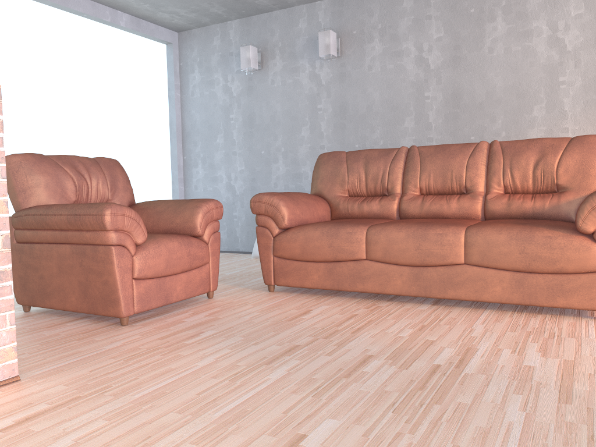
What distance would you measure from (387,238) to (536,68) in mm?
2222

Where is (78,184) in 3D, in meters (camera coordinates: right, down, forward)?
(-1.31, -0.23, 3.08)

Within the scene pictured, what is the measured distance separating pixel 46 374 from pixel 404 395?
51.5 inches

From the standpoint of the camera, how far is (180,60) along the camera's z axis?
5.82 m

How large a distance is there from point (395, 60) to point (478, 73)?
74 centimetres

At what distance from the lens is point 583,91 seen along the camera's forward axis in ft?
12.9

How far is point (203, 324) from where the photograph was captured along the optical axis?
260 cm

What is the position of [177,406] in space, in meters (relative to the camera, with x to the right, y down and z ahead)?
(-0.38, 0.57, 1.61)

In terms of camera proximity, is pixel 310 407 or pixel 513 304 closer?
pixel 310 407

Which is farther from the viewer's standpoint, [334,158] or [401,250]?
[334,158]

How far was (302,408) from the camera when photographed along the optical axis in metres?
1.57

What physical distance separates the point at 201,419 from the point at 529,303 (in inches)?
72.2

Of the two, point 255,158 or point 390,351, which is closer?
point 390,351

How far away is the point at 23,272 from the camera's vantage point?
9.41 feet

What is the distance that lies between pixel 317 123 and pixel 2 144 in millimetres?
3533

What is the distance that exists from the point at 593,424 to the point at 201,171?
4889 mm

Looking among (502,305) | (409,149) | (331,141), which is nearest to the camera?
(502,305)

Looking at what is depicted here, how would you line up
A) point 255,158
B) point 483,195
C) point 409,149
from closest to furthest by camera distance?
1. point 483,195
2. point 409,149
3. point 255,158

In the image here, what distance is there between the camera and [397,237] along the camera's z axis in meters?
2.91

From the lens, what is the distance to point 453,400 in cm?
160

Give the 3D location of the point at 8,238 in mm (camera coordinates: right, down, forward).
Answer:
(-1029, 53, 1834)

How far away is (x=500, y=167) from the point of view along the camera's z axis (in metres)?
3.30

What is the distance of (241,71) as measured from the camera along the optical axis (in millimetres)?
5434
